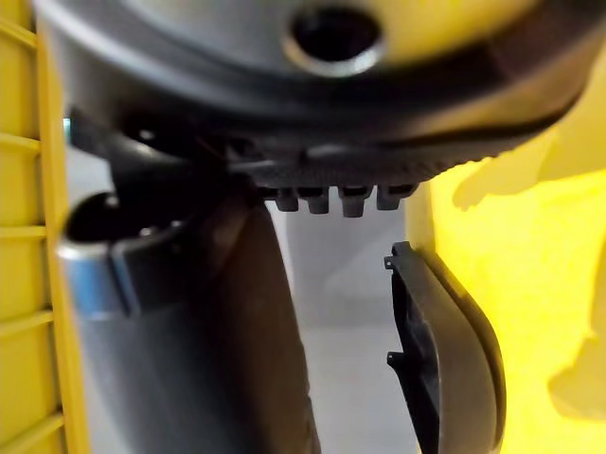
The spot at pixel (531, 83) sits 5.0cm from the camera.
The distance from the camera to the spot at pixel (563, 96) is 5.6cm.
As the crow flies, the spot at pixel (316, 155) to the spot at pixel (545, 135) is 12.2cm.
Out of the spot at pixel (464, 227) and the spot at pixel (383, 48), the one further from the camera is the spot at pixel (464, 227).
